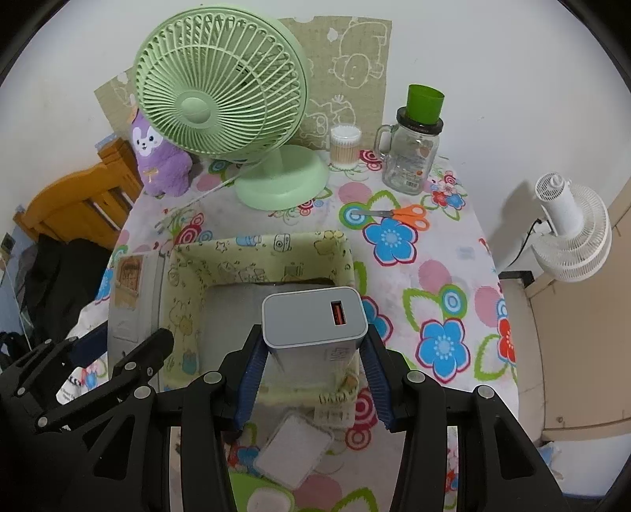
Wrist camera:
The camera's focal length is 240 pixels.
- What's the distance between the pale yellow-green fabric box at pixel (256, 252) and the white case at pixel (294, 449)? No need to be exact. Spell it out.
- twenty-two centimetres
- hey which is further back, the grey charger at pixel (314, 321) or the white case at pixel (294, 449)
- the white case
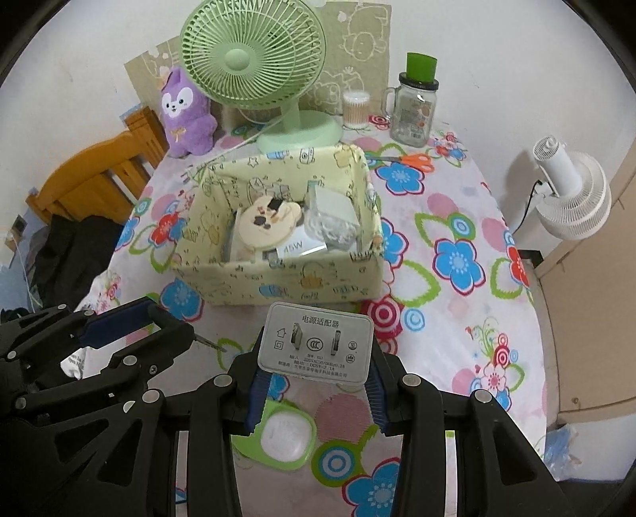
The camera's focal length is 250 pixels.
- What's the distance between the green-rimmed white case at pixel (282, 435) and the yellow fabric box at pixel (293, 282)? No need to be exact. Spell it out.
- fifteen centimetres
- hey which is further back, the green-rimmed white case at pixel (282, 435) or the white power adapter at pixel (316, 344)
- the green-rimmed white case
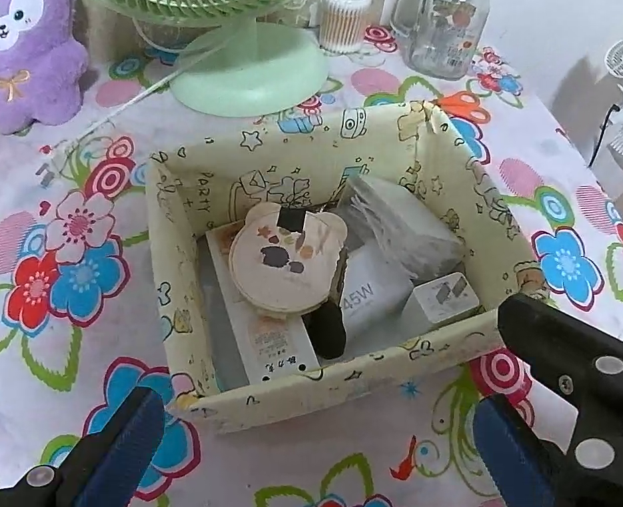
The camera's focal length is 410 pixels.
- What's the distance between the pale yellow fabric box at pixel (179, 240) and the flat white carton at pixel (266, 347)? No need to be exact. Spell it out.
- eight centimetres
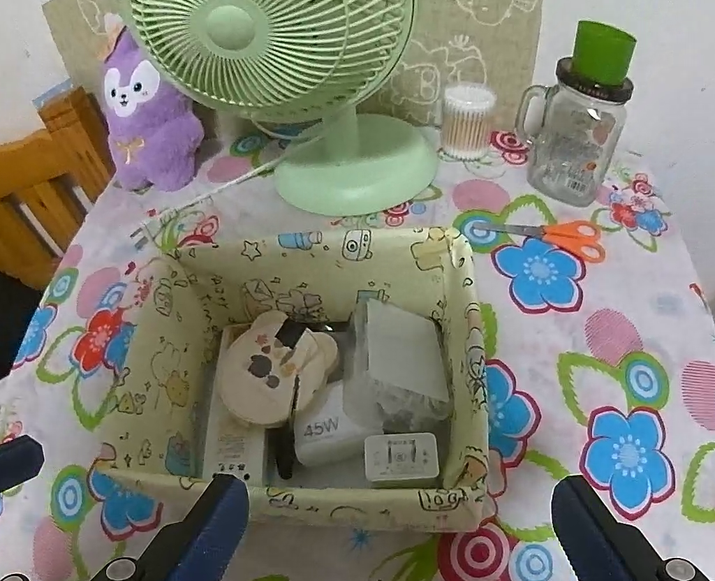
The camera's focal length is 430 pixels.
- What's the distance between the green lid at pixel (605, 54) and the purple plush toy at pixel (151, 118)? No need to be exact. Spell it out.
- forty-six centimetres
